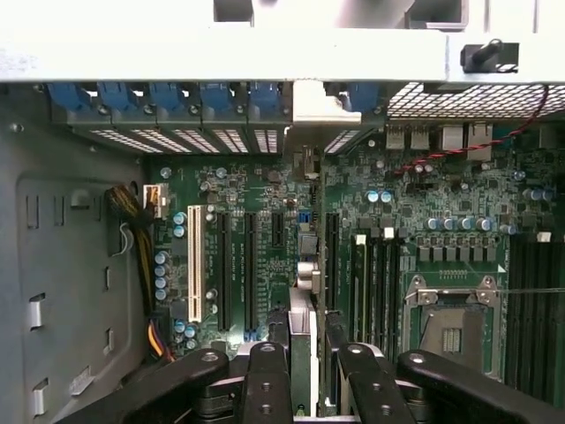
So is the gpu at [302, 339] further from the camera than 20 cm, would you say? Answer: nope
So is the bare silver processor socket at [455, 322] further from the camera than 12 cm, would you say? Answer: yep
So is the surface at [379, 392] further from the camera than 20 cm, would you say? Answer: nope
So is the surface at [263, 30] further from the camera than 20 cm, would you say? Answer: nope
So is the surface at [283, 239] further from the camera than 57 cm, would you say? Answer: nope
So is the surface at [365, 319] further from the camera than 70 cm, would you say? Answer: nope
